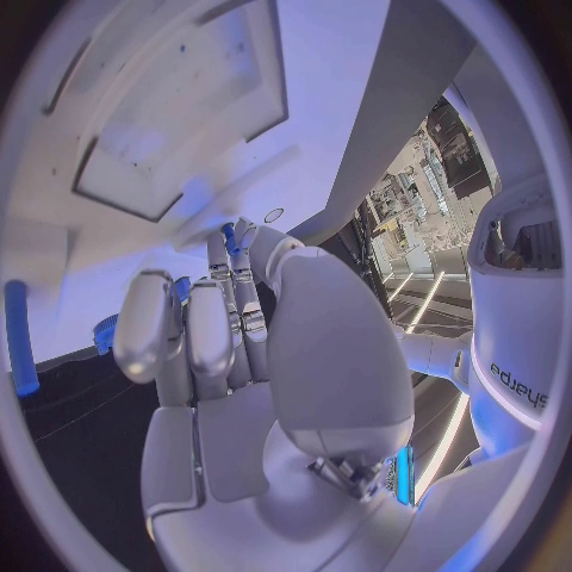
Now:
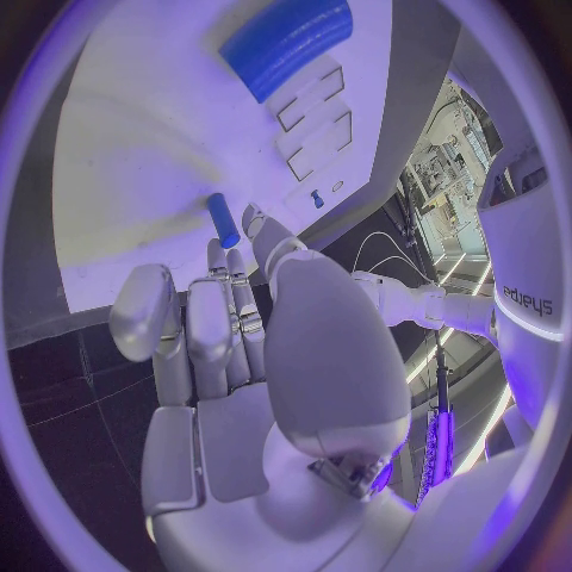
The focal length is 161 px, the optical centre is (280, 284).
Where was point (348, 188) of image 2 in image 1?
[294, 217]
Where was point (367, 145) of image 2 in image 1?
[328, 154]
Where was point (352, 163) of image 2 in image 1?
[300, 181]
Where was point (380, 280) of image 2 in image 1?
hidden
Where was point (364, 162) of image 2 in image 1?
[320, 182]
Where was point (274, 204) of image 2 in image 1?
[152, 253]
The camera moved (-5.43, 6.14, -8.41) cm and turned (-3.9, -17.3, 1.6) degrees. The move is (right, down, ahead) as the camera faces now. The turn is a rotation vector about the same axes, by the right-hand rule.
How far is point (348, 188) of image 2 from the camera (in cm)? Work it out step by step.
In image 1: (294, 217)
Lens distortion: too large to triangulate
Depth ≈ 27.8 cm
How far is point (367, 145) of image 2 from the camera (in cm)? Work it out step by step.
In image 1: (328, 154)
Lens distortion: too large to triangulate
Depth ≈ 17.9 cm
